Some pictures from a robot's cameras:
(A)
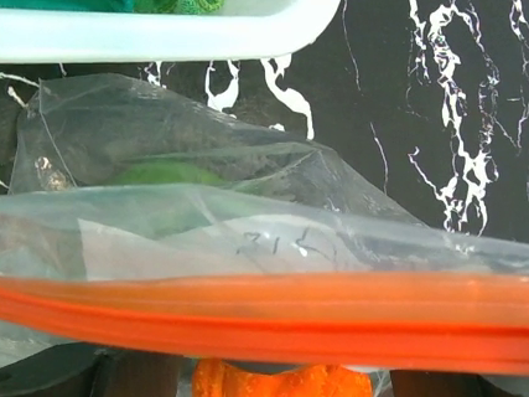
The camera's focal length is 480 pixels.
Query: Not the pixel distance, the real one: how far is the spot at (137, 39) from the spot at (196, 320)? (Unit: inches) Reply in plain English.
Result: ~3.7 inches
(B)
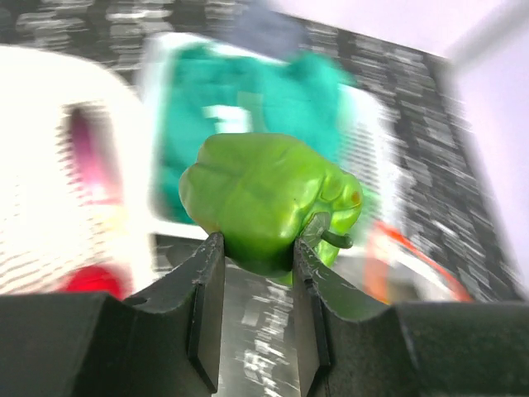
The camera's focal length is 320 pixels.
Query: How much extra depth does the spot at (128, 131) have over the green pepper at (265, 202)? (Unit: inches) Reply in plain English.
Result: The spot at (128, 131) sits 8.6 inches further back.
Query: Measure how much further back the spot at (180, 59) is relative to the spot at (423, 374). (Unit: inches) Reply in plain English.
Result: My estimate is 13.9 inches.
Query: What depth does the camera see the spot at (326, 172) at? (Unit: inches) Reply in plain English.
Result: The spot at (326, 172) sits about 5.8 inches away.
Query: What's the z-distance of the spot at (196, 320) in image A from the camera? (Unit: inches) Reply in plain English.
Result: It's roughly 3.3 inches from the lens.
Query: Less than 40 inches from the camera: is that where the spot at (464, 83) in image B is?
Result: Yep
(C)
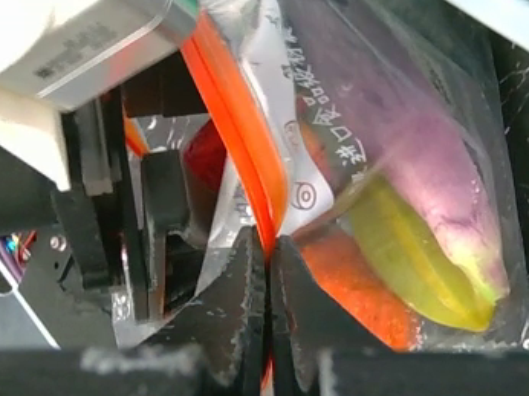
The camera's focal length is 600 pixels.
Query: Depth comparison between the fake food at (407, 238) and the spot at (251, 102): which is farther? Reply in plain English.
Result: The fake food at (407, 238), by depth.
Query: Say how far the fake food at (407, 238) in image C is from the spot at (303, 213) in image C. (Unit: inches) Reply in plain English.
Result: It's about 2.4 inches.
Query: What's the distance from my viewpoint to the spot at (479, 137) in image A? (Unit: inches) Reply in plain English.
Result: 14.4 inches, roughly.
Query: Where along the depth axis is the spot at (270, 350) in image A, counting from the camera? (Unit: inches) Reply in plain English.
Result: It's 3.2 inches away.
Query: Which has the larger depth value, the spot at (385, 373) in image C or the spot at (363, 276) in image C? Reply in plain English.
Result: The spot at (363, 276) in image C.
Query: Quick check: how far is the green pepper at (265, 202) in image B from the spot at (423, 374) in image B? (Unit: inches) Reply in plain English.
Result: ~4.2 inches
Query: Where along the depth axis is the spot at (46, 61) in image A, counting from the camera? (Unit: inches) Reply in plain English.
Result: 5.4 inches from the camera.
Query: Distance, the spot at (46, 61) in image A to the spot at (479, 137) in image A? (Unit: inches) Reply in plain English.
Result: Roughly 12.6 inches in a straight line.
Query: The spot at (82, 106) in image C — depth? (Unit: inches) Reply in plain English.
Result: Approximately 6.2 inches.
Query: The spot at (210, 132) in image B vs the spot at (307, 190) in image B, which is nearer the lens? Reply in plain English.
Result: That would be the spot at (307, 190) in image B.
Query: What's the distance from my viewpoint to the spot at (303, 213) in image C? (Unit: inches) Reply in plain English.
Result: 6.0 inches.
